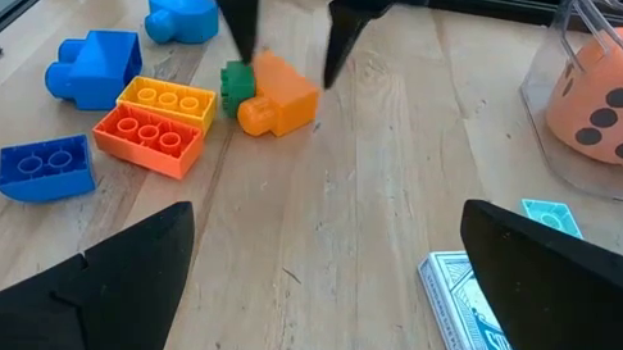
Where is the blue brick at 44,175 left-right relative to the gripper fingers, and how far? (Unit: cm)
15.4cm to the left.
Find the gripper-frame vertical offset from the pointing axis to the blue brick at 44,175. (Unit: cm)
4.6cm down.
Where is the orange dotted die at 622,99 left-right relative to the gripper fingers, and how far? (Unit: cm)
22.7cm to the right.
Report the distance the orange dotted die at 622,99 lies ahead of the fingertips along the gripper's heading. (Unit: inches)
7.4in.
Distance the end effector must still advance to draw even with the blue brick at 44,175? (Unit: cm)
12.6cm.
